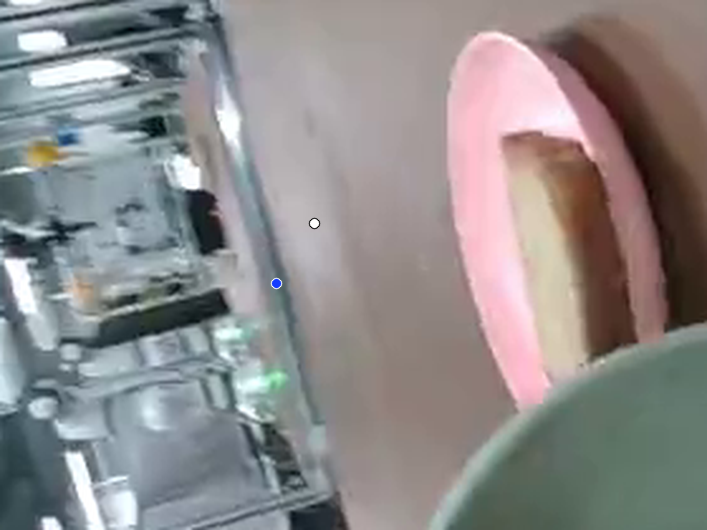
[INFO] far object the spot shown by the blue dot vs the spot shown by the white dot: spot shown by the blue dot
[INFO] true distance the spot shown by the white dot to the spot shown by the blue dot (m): 1.1
